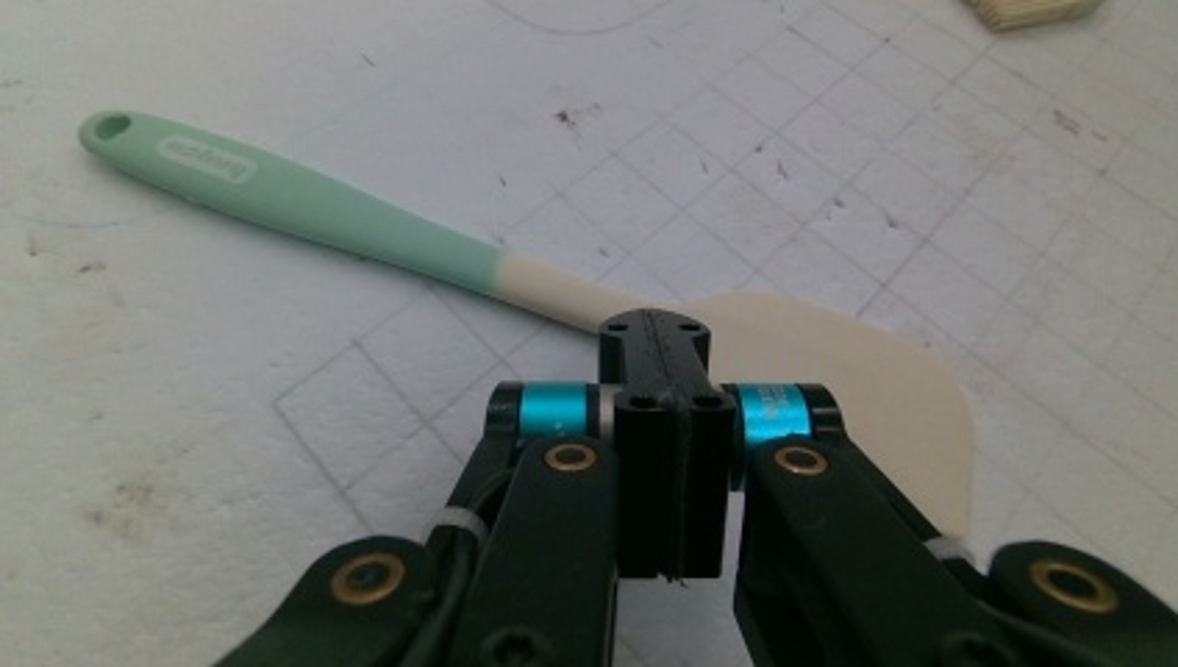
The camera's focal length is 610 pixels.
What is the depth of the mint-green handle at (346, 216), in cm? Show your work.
Real size ≈ 10.4 cm
Edges: (80, 127), (499, 267)
Apparent size = sqrt((499 - 80)^2 + (267 - 127)^2) = 442 px
Distance from the camera = focal length * real size / apparent size = 610 * 10.4 / 442 = 14.4 cm
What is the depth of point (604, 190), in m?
0.150
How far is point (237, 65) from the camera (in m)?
0.160
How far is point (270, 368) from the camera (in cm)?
12.2
